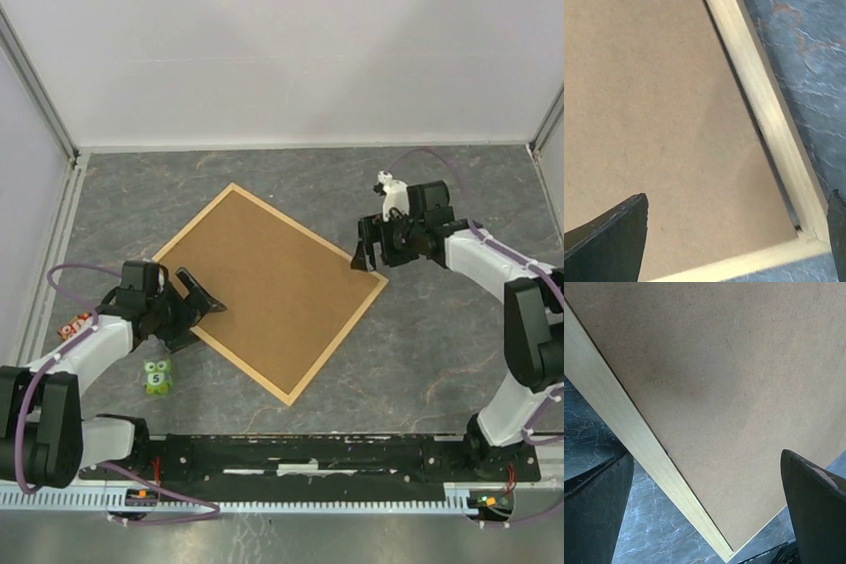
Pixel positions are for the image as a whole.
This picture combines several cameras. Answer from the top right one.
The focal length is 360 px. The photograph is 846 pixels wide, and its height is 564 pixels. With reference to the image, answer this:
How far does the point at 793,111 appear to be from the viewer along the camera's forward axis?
0.649ft

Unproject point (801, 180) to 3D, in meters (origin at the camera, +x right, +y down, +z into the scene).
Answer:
(0.053, 0.022, 0.196)

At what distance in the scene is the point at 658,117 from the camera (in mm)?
234

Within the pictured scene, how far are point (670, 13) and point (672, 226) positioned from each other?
0.432ft

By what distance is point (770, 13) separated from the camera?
19.7 centimetres

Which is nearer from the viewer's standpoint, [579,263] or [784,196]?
[579,263]

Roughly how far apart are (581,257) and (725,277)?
14.3 centimetres

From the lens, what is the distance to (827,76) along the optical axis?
7.39 inches

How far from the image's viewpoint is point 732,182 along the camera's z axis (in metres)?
0.21

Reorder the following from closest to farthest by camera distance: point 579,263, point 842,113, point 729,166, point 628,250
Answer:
point 579,263 → point 628,250 → point 842,113 → point 729,166

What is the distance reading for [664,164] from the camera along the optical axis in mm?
236

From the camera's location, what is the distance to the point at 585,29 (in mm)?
250

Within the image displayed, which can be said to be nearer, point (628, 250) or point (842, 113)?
point (628, 250)

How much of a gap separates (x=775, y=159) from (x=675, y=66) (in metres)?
0.08

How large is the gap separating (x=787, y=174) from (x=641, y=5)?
13.4cm

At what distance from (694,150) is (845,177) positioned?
0.298 feet

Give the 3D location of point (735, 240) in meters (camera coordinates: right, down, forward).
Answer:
(0.019, 0.060, 0.216)

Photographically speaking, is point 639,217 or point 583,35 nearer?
point 639,217

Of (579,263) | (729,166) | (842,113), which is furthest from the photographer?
(729,166)

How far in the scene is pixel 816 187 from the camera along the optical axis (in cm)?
19.3

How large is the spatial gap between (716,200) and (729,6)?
11.2 cm

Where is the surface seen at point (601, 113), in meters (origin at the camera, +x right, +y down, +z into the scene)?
(-0.068, -0.018, 0.252)

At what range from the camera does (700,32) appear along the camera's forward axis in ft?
0.70
